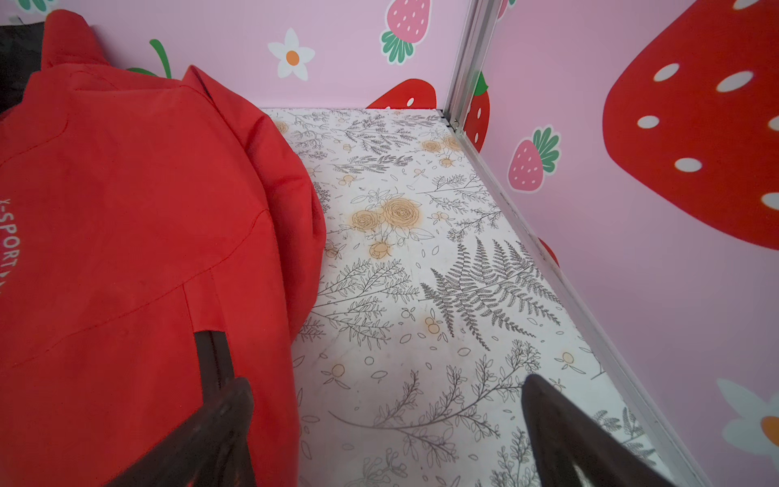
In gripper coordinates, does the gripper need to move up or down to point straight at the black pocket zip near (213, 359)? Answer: Down
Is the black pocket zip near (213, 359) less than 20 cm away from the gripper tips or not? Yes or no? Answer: Yes
